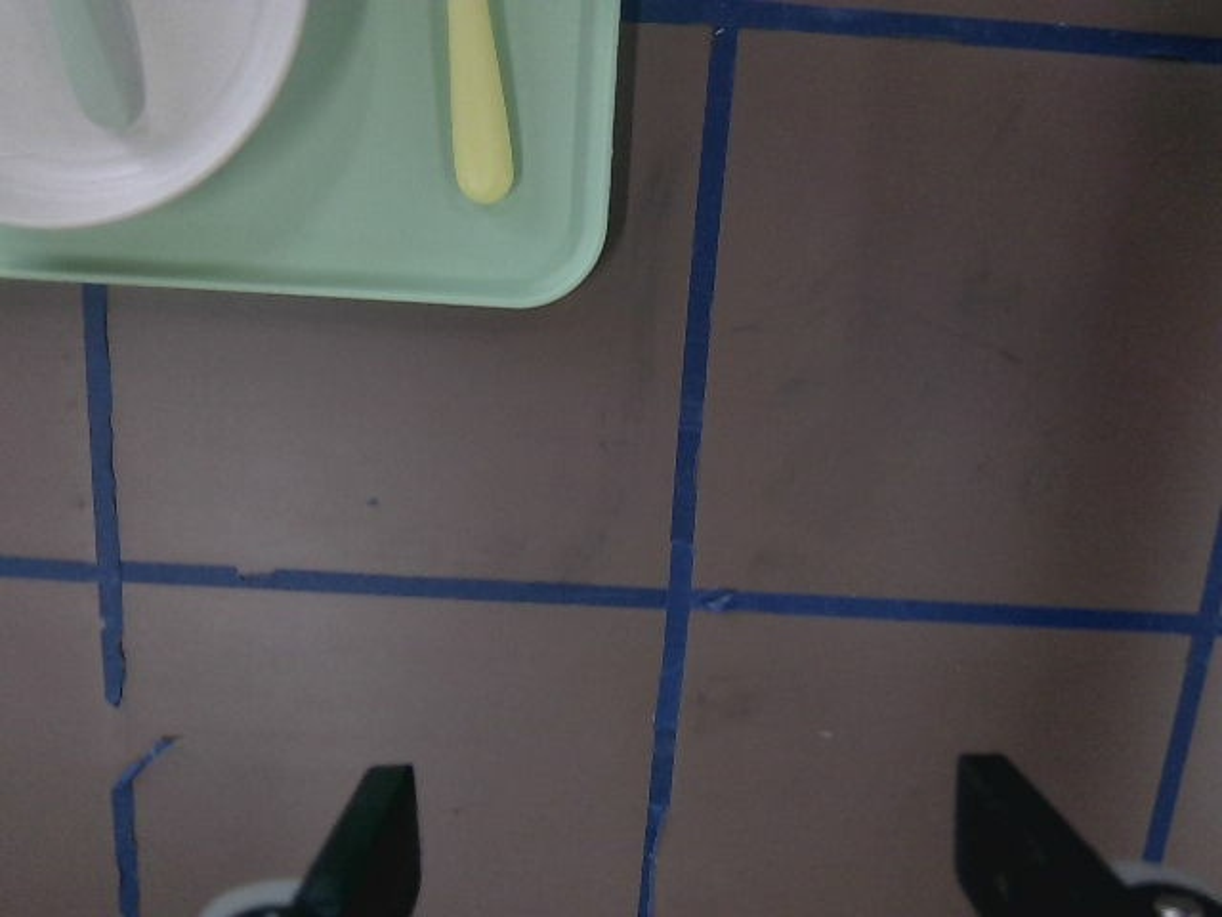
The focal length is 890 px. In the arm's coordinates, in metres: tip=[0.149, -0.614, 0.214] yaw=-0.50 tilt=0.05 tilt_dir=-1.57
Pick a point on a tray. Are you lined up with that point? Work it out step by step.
Tray: at (340, 201)
Spot straight below the gripper: (635, 522)
Error right in the picture: about -0.111 m
Error up in the picture: about 0.133 m
Picture right, in the arm's axes = (cos(yaw), sin(yaw)) = (cos(-0.50), sin(-0.50)) = (0.878, -0.479)
Picture up, in the arm's axes = (-sin(yaw), cos(yaw)) = (0.479, 0.878)
Move = error right * picture right + error up * picture up = -0.111 * (0.878, -0.479) + 0.133 * (0.479, 0.878) = (-0.034, 0.170) m
Goal = tip + move = (0.149, -0.614) + (-0.034, 0.170) = (0.115, -0.444) m
Length of the move = sqrt((-0.034)^2 + 0.170^2) = 0.173 m
Lined up (within 0.02 m)? 0.173 >= 0.02, so no
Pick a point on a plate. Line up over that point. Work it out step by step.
Plate: at (218, 58)
Spot straight below the gripper: (635, 522)
Error right in the picture: about -0.151 m
Error up in the picture: about 0.184 m
Picture right, in the arm's axes = (cos(yaw), sin(yaw)) = (cos(-0.50), sin(-0.50)) = (0.878, -0.479)
Picture up, in the arm's axes = (-sin(yaw), cos(yaw)) = (0.479, 0.878)
Move = error right * picture right + error up * picture up = -0.151 * (0.878, -0.479) + 0.184 * (0.479, 0.878) = (-0.044, 0.234) m
Goal = tip + move = (0.149, -0.614) + (-0.044, 0.234) = (0.105, -0.380) m
Length of the move = sqrt((-0.044)^2 + 0.234^2) = 0.238 m
Lined up before moving (within 0.02 m)? 0.238 >= 0.02, so no
